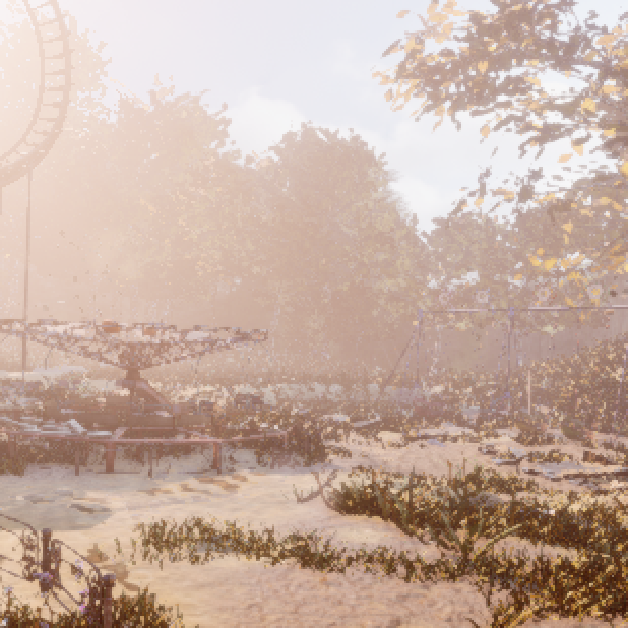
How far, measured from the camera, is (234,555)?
10986 millimetres

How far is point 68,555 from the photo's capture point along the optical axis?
33.5 ft

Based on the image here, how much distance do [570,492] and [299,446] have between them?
25.0 feet

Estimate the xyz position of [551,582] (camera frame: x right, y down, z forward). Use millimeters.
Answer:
(3573, 4218, 10708)

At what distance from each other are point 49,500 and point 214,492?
4.09 meters

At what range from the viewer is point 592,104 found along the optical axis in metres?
50.0

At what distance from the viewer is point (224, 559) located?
10752 mm

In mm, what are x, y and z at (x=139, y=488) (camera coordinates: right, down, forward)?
(-4431, 4418, 15561)

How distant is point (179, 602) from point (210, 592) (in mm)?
693

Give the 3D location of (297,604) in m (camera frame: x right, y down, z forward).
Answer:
(-0.28, 4.21, 9.23)

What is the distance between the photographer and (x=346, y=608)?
9.10 metres

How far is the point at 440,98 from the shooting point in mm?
46842

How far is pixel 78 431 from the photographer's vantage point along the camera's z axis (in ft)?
58.4

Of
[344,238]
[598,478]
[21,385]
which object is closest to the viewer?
[598,478]

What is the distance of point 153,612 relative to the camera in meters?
7.61

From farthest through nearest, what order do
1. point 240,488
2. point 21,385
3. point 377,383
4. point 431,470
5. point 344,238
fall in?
point 344,238 > point 377,383 > point 21,385 > point 431,470 > point 240,488

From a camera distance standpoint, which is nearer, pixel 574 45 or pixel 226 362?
pixel 574 45

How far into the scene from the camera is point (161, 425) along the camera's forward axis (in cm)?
2061

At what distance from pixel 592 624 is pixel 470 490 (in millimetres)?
8304

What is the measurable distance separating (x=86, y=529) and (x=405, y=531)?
624cm

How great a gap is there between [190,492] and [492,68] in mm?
32847

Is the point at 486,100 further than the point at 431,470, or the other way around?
the point at 486,100

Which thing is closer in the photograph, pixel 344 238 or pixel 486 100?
pixel 486 100
